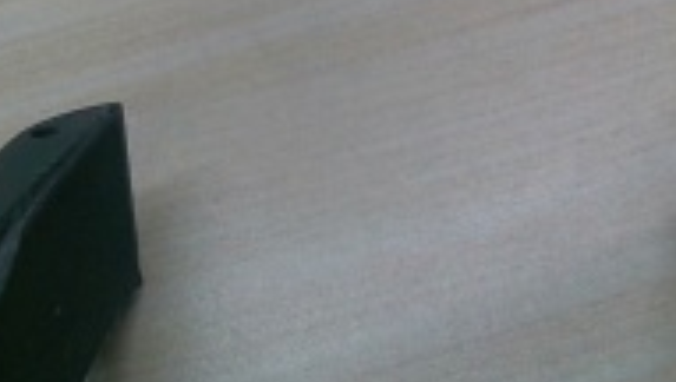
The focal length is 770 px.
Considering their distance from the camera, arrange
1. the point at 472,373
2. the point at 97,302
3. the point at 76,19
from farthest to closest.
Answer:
the point at 76,19, the point at 472,373, the point at 97,302

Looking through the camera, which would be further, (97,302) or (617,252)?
(617,252)

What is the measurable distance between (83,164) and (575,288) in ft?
0.218

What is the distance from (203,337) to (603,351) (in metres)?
0.053

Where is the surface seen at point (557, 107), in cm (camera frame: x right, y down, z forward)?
(3.4, -1.3, 11.6)

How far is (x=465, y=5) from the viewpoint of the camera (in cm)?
12.3

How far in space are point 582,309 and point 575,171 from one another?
0.79 inches

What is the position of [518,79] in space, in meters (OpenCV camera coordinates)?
(0.028, -0.017, 0.118)

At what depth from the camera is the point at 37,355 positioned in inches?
2.72

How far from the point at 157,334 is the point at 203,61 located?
0.138ft

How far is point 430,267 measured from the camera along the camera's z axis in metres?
0.107

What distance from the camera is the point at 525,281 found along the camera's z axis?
10.7 centimetres

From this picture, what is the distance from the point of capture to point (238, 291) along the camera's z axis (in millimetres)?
107

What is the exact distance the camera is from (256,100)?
117 millimetres

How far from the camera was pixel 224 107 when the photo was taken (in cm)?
11.7

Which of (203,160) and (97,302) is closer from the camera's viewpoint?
(97,302)

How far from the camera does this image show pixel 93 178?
78 mm

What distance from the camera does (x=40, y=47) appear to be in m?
0.121

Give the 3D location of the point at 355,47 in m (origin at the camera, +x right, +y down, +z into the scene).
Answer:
(0.003, -0.023, 0.120)

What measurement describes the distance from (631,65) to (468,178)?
0.033 metres

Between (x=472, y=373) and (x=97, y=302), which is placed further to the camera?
(x=472, y=373)

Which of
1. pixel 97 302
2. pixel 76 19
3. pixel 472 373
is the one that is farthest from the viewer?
pixel 76 19

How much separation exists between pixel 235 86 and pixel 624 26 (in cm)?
6.3
